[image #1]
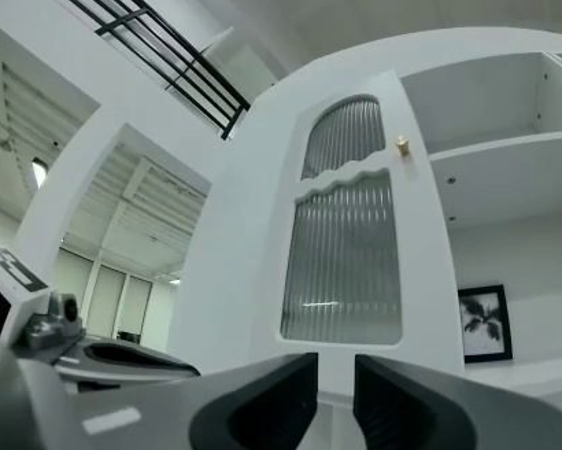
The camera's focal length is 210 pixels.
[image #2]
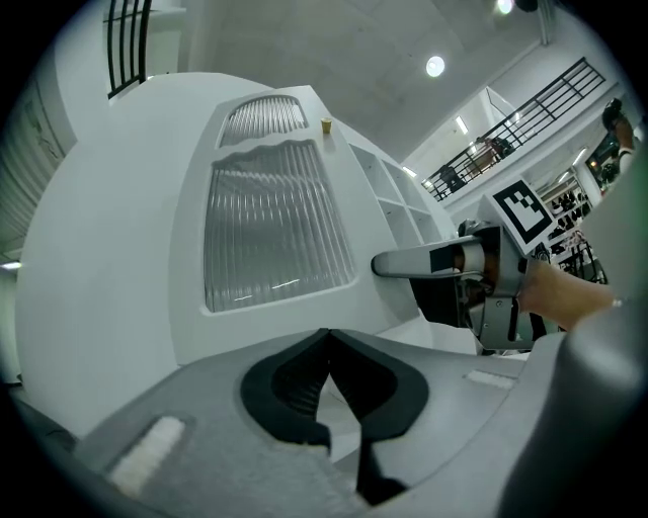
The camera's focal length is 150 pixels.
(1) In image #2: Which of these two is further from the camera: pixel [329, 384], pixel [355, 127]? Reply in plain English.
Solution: Comparing pixel [355, 127] and pixel [329, 384], the more distant object is pixel [355, 127].
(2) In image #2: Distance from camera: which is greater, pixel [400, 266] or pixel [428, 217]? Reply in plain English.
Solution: Between pixel [428, 217] and pixel [400, 266], the one that lies farther from the camera is pixel [428, 217].
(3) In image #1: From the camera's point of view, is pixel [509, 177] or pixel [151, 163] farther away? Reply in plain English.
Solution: Of pixel [151, 163] and pixel [509, 177], the more remote from the camera is pixel [151, 163].
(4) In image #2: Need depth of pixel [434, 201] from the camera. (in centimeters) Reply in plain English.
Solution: The range from the camera to pixel [434, 201] is 178.7 centimetres.
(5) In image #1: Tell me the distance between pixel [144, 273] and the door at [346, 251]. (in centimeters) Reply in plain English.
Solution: The door at [346, 251] lies at a distance from pixel [144, 273] of about 662.9 centimetres.
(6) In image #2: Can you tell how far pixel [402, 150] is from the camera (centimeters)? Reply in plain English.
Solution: The estimated depth of pixel [402, 150] from the camera is 404.5 centimetres.
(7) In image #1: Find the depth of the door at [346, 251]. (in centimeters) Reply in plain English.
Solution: The camera is separated from the door at [346, 251] by 27.4 centimetres.
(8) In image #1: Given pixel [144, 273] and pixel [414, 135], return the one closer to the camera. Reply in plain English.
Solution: Between pixel [144, 273] and pixel [414, 135], the one closer to the camera is pixel [414, 135].
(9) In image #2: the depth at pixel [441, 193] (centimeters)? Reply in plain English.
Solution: Pixel [441, 193] appears at a camera distance of 351.8 centimetres.
